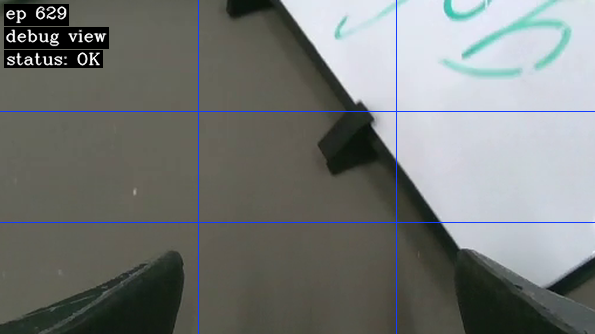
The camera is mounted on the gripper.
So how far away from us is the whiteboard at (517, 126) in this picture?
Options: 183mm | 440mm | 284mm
183mm

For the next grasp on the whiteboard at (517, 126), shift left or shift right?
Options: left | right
right

